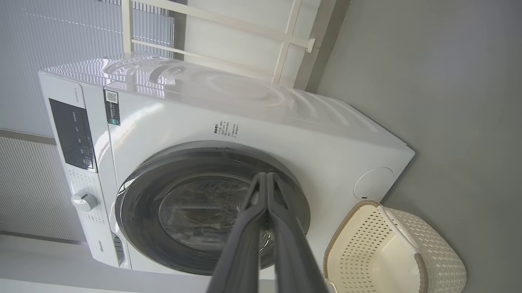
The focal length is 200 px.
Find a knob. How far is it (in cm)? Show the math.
Position in the image: (84, 200)
Edges: (78, 191), (91, 210)
Span in pixels = sqrt((91 - 78)^2 + (210 - 191)^2) = 23 px
Physical span ≈ 5.1 cm
Depth = focal length * physical span / span in pixels = 200 * 5.1 / 23 = 44.3 cm
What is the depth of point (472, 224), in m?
0.34
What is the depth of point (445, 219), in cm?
38.5
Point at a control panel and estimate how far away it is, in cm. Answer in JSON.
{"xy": [75, 138], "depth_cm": 38.2}
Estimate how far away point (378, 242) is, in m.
0.51
